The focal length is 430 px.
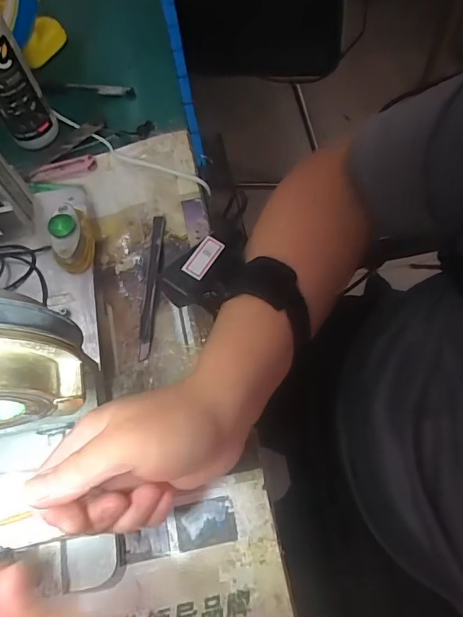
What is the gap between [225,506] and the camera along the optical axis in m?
0.335

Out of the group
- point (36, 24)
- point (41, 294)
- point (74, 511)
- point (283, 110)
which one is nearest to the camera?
point (74, 511)

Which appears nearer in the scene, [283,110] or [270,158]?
[283,110]

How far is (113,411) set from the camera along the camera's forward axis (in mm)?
245

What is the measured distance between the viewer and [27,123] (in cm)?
44.2

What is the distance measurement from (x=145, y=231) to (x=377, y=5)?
824 millimetres

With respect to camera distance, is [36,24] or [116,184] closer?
[116,184]

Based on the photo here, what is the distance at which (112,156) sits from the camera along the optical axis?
45.2cm

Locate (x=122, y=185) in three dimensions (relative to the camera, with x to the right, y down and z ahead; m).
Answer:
(-0.112, -0.127, 0.443)

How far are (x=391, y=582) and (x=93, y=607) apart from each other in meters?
0.341

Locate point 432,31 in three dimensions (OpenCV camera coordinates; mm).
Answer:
(546, -752, 1169)

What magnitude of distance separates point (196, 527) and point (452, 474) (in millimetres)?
197

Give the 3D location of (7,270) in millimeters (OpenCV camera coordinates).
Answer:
(-206, -35, 396)

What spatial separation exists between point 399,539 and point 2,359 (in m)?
0.398

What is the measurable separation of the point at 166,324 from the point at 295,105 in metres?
1.063

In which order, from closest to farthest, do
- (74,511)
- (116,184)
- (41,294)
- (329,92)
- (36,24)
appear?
(74,511) → (41,294) → (116,184) → (36,24) → (329,92)

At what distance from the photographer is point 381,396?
382mm

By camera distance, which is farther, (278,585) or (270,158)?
(270,158)

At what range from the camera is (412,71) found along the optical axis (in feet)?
4.186

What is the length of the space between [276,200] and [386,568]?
0.434 metres

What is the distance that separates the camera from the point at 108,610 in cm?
30.9

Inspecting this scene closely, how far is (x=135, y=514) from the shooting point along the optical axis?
0.259 metres

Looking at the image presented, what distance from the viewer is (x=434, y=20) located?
1.134 metres
